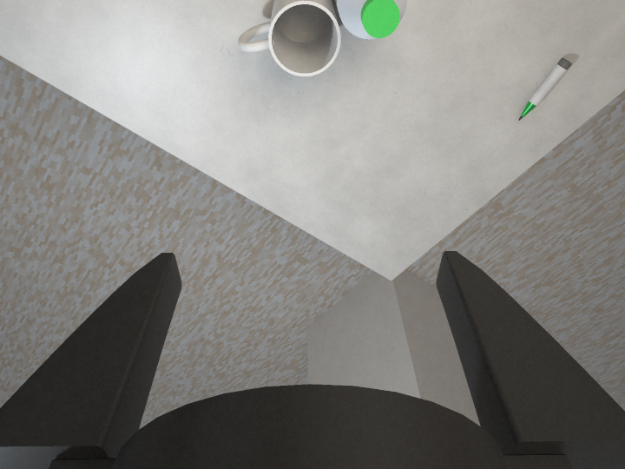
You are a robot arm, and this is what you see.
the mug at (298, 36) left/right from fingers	1.1 cm left
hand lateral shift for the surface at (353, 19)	4.0 cm right
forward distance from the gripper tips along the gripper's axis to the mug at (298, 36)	43.6 cm
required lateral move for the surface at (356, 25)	right
